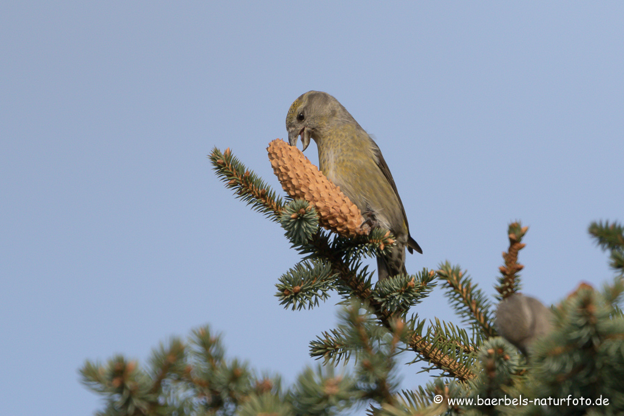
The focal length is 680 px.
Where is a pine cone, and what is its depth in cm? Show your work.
Location: (315, 189)
Opposite edges: (269, 145), (367, 233)
Size in the image = √((367 - 269)² + (233 - 145)²) = 132 px
Real size ≈ 9.6 cm
Depth = focal length × real size / size in the image = 680 × 9.6 / 132 = 49.5 cm
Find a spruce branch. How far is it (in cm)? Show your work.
Location: (329, 218)
Opposite edges: (216, 149), (464, 377)
Size in the image = √((464 - 216)² + (377 - 149)²) = 337 px
Real size ≈ 24.5 cm
Depth = focal length × real size / size in the image = 680 × 24.5 / 337 = 49.4 cm
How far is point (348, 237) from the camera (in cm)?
49.0
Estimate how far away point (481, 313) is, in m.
0.404
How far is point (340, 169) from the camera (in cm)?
63.7
